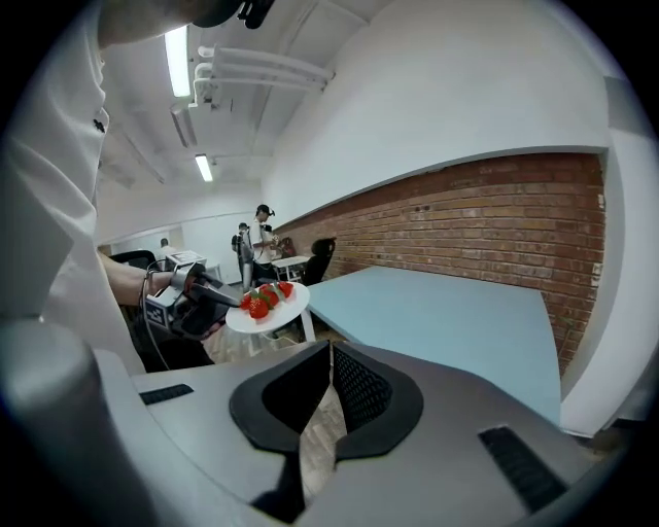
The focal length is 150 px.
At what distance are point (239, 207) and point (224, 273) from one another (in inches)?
69.22

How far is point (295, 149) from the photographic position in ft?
6.146

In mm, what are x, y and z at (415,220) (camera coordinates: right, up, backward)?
(583, 305, -991)

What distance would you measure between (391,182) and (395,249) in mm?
518

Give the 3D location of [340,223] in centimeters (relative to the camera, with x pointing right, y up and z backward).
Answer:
(9.5, 44.8, -168.1)

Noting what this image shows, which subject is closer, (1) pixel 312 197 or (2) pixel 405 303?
(2) pixel 405 303

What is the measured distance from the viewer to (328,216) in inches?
72.00

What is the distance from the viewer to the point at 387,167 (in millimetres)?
919

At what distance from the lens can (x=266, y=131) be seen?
1954 millimetres

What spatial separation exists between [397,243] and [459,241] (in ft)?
1.489

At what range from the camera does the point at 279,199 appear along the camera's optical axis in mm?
2699

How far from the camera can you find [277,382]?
61 mm

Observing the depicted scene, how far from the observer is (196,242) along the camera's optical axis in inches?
125.64

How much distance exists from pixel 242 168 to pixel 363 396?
4.123 m

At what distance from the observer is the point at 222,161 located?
96.09 inches

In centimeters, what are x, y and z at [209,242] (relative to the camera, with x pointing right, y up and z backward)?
(-309.6, 56.3, -334.9)

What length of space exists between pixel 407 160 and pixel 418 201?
11.16 inches

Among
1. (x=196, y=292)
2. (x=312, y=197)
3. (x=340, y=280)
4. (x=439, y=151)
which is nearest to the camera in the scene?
(x=196, y=292)

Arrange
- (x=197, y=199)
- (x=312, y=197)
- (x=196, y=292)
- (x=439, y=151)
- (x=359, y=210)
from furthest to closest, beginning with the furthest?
(x=197, y=199), (x=312, y=197), (x=359, y=210), (x=439, y=151), (x=196, y=292)

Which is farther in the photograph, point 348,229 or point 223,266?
point 223,266

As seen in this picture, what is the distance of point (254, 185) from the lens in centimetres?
361.1

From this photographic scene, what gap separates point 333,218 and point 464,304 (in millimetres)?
1520

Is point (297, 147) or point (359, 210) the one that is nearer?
point (359, 210)
